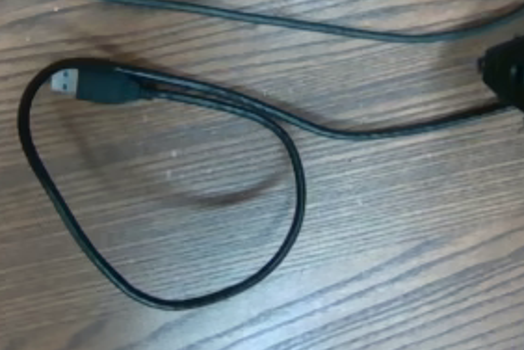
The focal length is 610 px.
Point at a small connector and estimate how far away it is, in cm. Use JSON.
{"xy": [97, 84], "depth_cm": 28.0}
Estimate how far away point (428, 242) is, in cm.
32.1
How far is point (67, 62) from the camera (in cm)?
28.4
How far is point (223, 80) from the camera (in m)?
0.292
